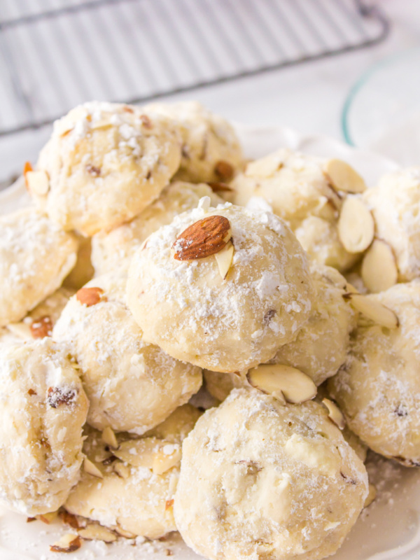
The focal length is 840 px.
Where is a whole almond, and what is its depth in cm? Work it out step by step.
Pixel: (203, 239)
Endpoints: (173, 255), (229, 223)
Size in pixels = sqrt((229 - 173)^2 + (255 - 223)^2) = 64 px
Real size ≈ 1.6 cm
Depth = focal length * real size / size in pixels = 840 * 1.6 / 64 = 21.0 cm
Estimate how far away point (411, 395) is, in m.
0.236
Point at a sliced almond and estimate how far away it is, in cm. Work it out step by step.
Pixel: (283, 382)
Endpoints: (248, 372), (316, 392)
Size in pixels = sqrt((316 - 248)^2 + (392 - 372)^2) = 71 px
Real size ≈ 2.0 cm
Depth = focal length * real size / size in pixels = 840 * 2.0 / 71 = 23.7 cm
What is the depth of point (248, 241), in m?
0.218
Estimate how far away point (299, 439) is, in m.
0.220
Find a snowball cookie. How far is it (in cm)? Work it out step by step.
Pixel: (216, 299)
Endpoints: (128, 298), (311, 283)
Size in pixels = sqrt((311 - 128)^2 + (298 - 283)^2) = 184 px
Real size ≈ 4.7 cm
Depth = focal length * real size / size in pixels = 840 * 4.7 / 184 = 21.5 cm
